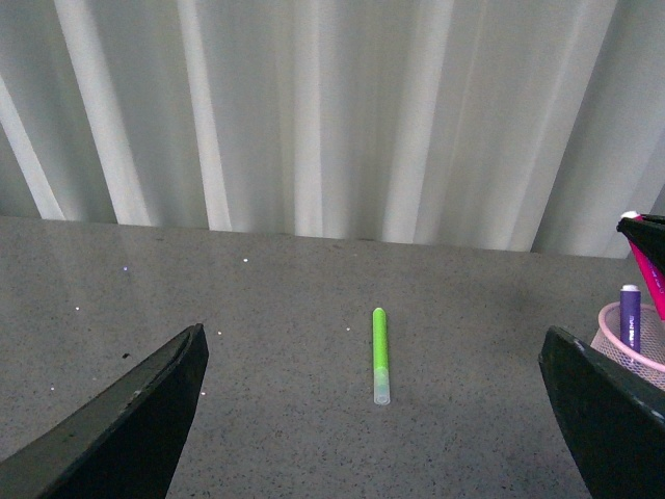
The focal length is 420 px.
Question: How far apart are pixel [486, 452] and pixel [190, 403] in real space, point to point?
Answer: 34.9cm.

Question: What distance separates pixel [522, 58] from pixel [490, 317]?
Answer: 33.9cm.

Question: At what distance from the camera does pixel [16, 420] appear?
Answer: 37.4cm.

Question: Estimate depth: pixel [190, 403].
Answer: 9.1cm.

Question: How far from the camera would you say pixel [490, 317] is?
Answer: 52.3cm.

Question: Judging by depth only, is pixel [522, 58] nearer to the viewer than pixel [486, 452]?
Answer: No.

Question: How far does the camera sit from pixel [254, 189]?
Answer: 66.3cm.

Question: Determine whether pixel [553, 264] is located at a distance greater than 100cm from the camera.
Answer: No.

